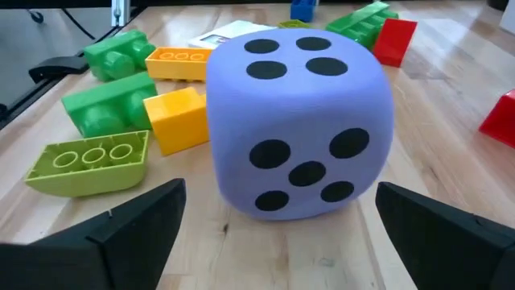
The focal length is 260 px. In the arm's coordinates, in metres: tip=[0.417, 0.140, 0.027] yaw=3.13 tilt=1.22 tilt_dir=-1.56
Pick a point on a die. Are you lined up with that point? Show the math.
Die: pixel (299, 125)
Going straight down, the gripper lands at: (283, 190)
Error right in the picture ≈ 0.006 m
Error up in the picture ≈ 0.005 m
Picture right, in the arm's axes = (cos(yaw), sin(yaw)) = (cos(3.13), sin(3.13)) = (-1.000, 0.012)
Picture up, in the arm's axes = (-sin(yaw), cos(yaw)) = (-0.012, -1.000)
Move = error right · picture right + error up · picture up = 0.006 · (-1.000, 0.012) + 0.005 · (-0.012, -1.000) = (-0.006, -0.005) m
New position = tip + move = (0.417, 0.140) + (-0.006, -0.005) = (0.411, 0.135) m
Length of the move = √((-0.006)² + (-0.005)²) = 0.008 m
Lined up (within 0.02 m)? 0.008 < 0.02, so yes
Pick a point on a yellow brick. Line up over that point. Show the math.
Yellow brick: pixel (179, 119)
Going straight down, the gripper lands at: (283, 190)
Error right in the picture ≈ -0.063 m
Error up in the picture ≈ 0.070 m
Picture right, in the arm's axes = (cos(yaw), sin(yaw)) = (cos(3.13), sin(3.13)) = (-1.000, 0.012)
Picture up, in the arm's axes = (-sin(yaw), cos(yaw)) = (-0.012, -1.000)
Move = error right · picture right + error up · picture up = -0.063 · (-1.000, 0.012) + 0.070 · (-0.012, -1.000) = (0.062, -0.071) m
New position = tip + move = (0.417, 0.140) + (0.062, -0.071) = (0.479, 0.069) m
Length of the move = √(0.062² + (-0.071)²) = 0.094 m
Lined up before the move (within 0.02 m)? 0.094 ≥ 0.02, so no
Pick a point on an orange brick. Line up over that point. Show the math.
Orange brick: pixel (179, 59)
Going straight down, the gripper lands at: (283, 190)
Error right in the picture ≈ -0.089 m
Error up in the picture ≈ 0.179 m
Picture right, in the arm's axes = (cos(yaw), sin(yaw)) = (cos(3.13), sin(3.13)) = (-1.000, 0.012)
Picture up, in the arm's axes = (-sin(yaw), cos(yaw)) = (-0.012, -1.000)
Move = error right · picture right + error up · picture up = -0.089 · (-1.000, 0.012) + 0.179 · (-0.012, -1.000) = (0.087, -0.180) m
New position = tip + move = (0.417, 0.140) + (0.087, -0.180) = (0.504, -0.040) m
Length of the move = √(0.087² + (-0.180)²) = 0.200 m
Lined up before the move (within 0.02 m)? 0.200 ≥ 0.02, so no
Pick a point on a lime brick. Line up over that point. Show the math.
Lime brick: pixel (88, 167)
Going straight down, the gripper lands at: (283, 190)
Error right in the picture ≈ -0.112 m
Error up in the picture ≈ 0.039 m
Picture right, in the arm's axes = (cos(yaw), sin(yaw)) = (cos(3.13), sin(3.13)) = (-1.000, 0.012)
Picture up, in the arm's axes = (-sin(yaw), cos(yaw)) = (-0.012, -1.000)
Move = error right · picture right + error up · picture up = -0.112 · (-1.000, 0.012) + 0.039 · (-0.012, -1.000) = (0.112, -0.040) m
New position = tip + move = (0.417, 0.140) + (0.112, -0.040) = (0.529, 0.100) m
Length of the move = √(0.112² + (-0.040)²) = 0.119 m
Lined up before the move (within 0.02 m)? 0.119 ≥ 0.02, so no
